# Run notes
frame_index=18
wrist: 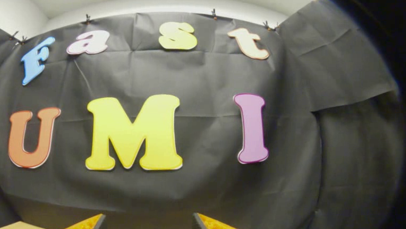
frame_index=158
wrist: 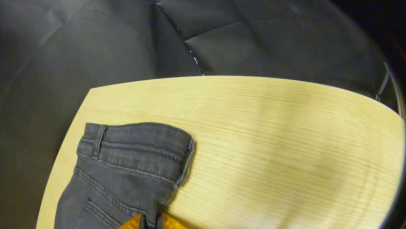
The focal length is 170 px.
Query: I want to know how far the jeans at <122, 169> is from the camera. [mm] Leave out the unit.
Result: 160
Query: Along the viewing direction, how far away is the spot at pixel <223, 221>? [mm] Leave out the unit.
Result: 114
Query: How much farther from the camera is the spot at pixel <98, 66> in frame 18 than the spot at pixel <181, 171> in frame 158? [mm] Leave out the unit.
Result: 479
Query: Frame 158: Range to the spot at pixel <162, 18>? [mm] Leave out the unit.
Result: 488
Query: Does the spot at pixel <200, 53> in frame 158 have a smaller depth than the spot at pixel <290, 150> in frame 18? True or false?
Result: True.
